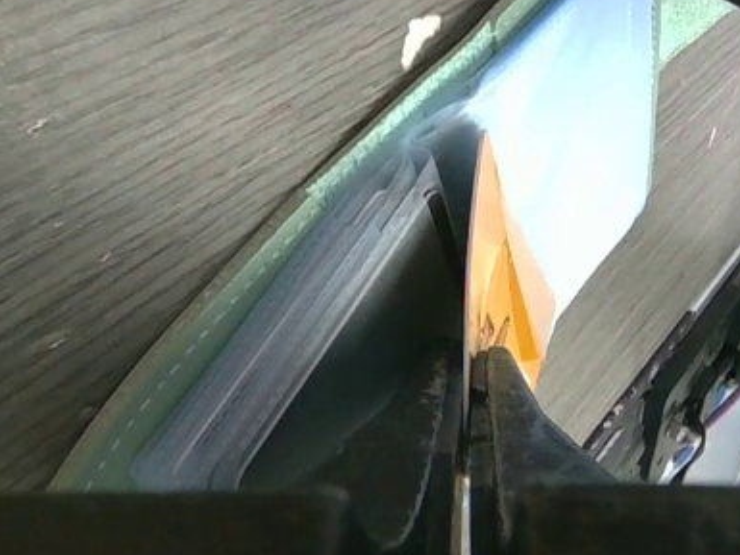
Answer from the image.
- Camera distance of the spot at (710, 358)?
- About 378 mm from the camera.
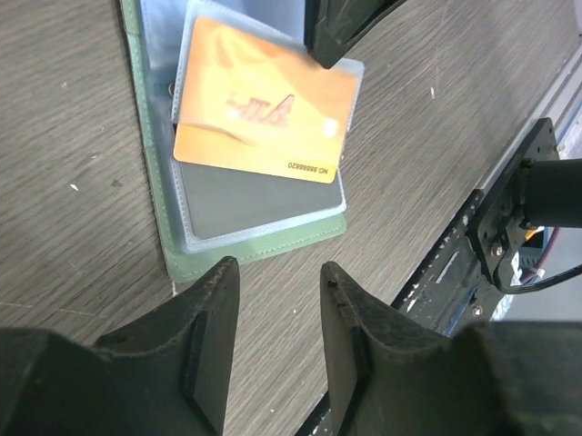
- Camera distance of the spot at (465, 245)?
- About 331 mm from the camera.
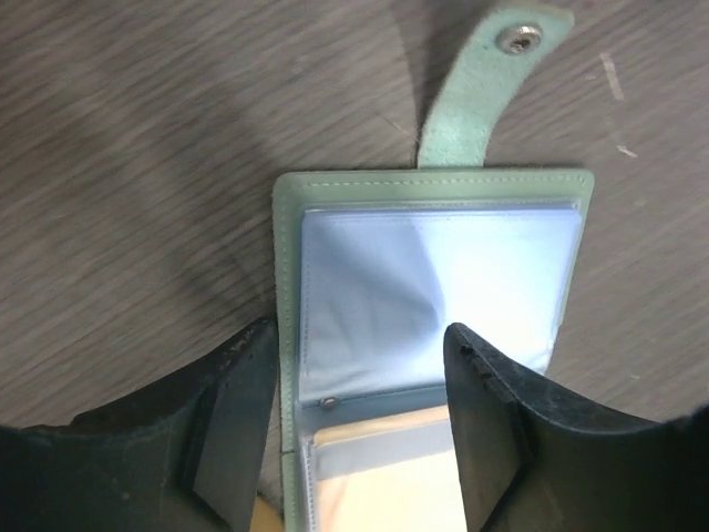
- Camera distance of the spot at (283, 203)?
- About 134 mm from the camera.
